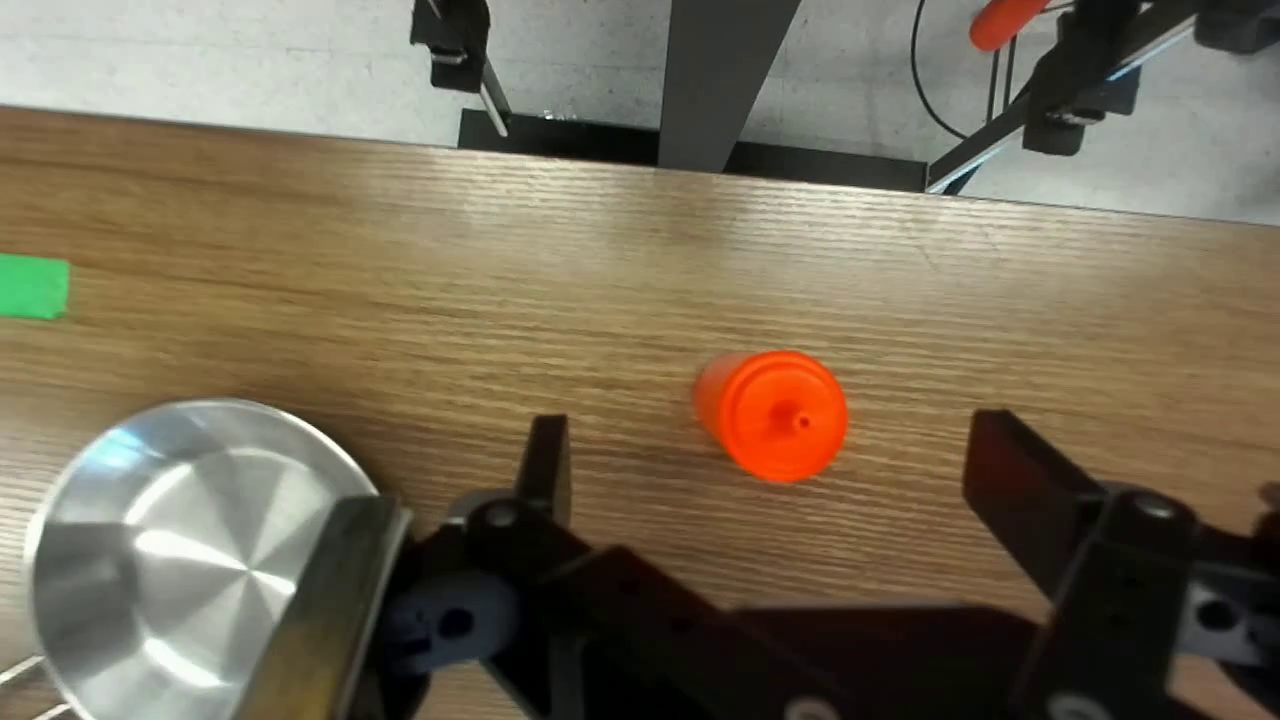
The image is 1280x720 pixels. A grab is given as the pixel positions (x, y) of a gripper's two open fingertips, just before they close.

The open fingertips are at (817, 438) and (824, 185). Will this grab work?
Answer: No

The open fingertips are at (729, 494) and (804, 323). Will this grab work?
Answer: Yes

